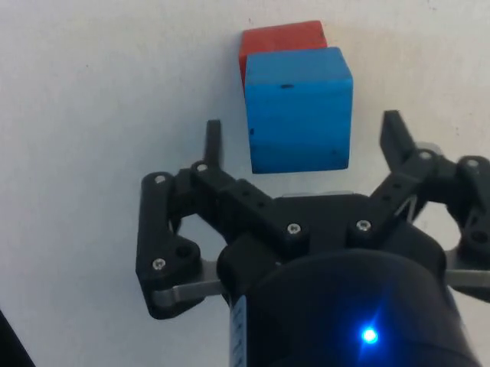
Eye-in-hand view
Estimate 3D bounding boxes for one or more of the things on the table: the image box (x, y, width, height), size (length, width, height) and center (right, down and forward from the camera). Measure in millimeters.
- blue cube: [245, 47, 108, 127], [48, 48, 104], [29, -55, 267] mm

